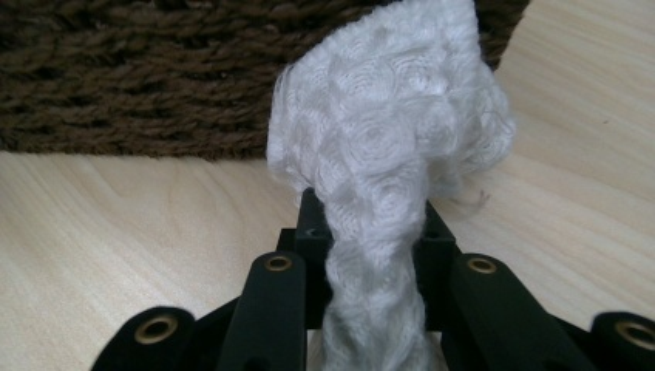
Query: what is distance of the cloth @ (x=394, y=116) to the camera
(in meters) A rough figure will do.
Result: Around 0.07 m.
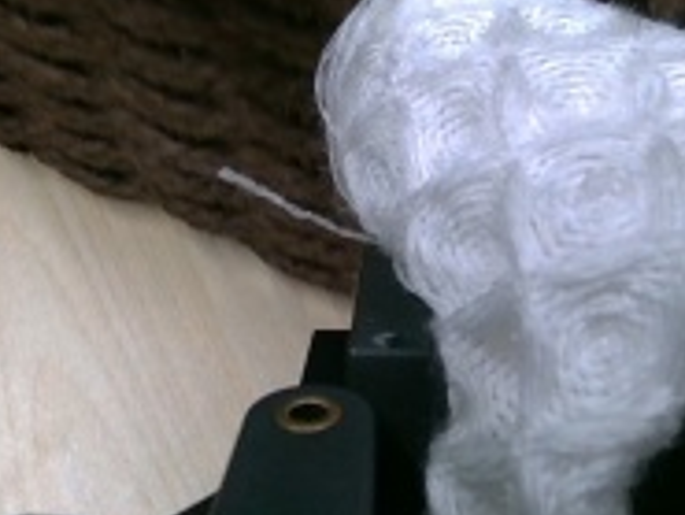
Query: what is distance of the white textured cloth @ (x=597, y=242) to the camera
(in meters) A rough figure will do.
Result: Around 0.06 m.
